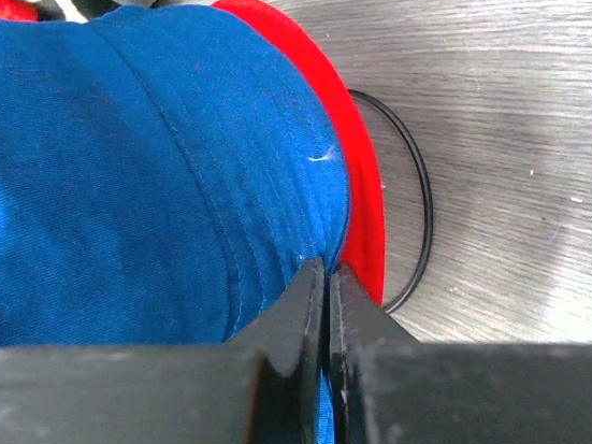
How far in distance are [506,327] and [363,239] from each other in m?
0.111

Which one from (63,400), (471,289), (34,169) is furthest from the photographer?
(471,289)

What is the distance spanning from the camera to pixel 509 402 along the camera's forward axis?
0.031 m

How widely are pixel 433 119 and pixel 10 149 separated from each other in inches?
7.03

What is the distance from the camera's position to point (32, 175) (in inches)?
4.80

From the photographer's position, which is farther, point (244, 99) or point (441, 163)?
point (441, 163)

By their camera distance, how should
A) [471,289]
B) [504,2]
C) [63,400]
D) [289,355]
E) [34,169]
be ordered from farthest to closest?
[471,289], [504,2], [34,169], [289,355], [63,400]

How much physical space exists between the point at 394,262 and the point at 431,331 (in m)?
0.042

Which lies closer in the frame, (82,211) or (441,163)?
(82,211)

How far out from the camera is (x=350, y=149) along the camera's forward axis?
0.142 meters

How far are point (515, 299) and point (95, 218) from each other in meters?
0.174

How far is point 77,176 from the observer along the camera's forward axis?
12.5cm

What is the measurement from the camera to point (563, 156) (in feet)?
0.584

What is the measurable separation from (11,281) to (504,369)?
0.392 feet

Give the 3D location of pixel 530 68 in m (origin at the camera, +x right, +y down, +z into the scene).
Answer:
(0.098, -0.064, 0.184)

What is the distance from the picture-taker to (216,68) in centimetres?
14.0

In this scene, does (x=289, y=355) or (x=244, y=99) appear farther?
(x=244, y=99)

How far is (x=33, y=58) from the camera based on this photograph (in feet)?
0.435

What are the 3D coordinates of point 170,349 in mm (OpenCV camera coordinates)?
(-9, 10, 36)

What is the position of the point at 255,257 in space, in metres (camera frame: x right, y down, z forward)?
(-0.011, 0.010, 0.133)

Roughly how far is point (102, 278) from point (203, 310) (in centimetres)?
2.7

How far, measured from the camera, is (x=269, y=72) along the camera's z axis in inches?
5.55

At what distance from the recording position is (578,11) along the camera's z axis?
6.55 inches
